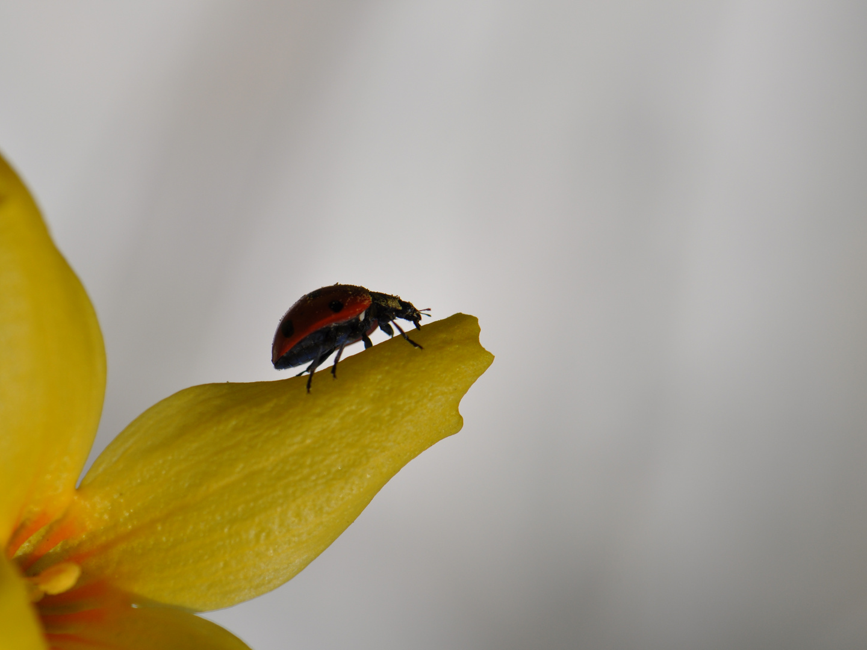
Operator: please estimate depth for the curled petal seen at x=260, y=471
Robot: 3.8 centimetres
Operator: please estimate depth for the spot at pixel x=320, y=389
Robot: 3.9 centimetres
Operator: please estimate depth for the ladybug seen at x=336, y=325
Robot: 4.4 centimetres
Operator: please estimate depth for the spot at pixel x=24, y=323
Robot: 3.1 centimetres
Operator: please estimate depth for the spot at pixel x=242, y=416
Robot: 3.8 centimetres
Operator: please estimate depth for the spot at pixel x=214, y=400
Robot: 3.8 centimetres
